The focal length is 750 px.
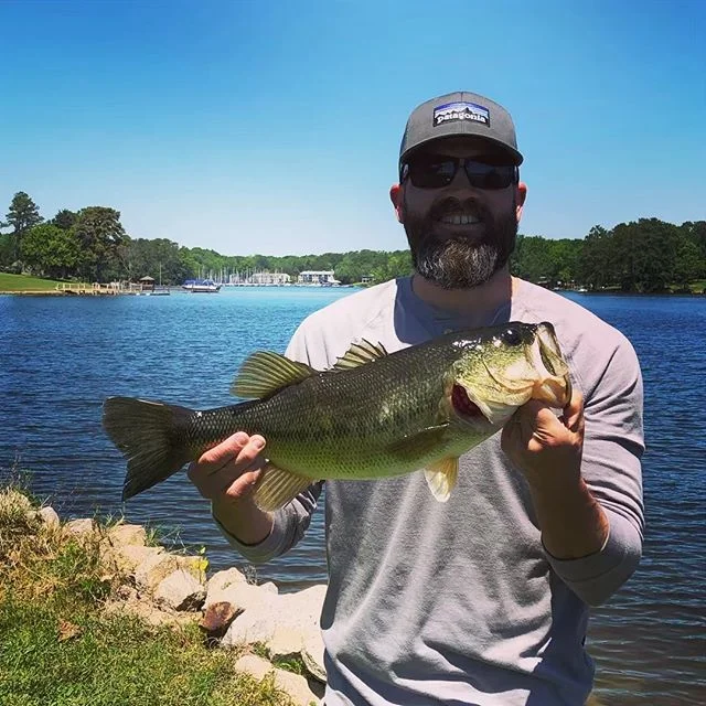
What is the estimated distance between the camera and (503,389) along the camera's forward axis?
254cm

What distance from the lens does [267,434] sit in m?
3.00

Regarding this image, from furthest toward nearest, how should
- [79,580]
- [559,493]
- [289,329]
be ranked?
[289,329] → [79,580] → [559,493]

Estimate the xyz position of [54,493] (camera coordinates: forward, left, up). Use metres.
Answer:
(14.86, 5.90, -2.78)

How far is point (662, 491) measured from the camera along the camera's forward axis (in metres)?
16.1

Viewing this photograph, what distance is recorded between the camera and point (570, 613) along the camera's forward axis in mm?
2914

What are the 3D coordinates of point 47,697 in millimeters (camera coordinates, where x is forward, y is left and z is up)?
(5141, 2085, -2356)

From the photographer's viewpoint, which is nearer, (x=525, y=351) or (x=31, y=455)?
(x=525, y=351)

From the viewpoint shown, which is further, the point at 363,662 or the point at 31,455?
the point at 31,455

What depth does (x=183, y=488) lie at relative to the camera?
15.3m

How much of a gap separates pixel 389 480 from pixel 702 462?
17.8 meters

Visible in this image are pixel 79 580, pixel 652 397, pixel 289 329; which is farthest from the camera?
pixel 289 329

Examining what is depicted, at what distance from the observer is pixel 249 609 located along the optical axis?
7.45 meters

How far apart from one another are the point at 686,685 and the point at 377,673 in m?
7.61

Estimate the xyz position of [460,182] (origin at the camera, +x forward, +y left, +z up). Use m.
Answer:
(3.28, -0.47, 0.74)

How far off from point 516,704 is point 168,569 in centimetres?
662

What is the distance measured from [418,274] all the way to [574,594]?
146 cm

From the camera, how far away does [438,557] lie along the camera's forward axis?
288 centimetres

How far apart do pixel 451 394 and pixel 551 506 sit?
1.67ft

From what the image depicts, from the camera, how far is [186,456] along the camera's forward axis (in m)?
3.04

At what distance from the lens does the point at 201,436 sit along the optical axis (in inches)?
120

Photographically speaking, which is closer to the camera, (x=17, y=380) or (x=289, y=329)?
(x=17, y=380)

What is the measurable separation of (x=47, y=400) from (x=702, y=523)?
21064 mm
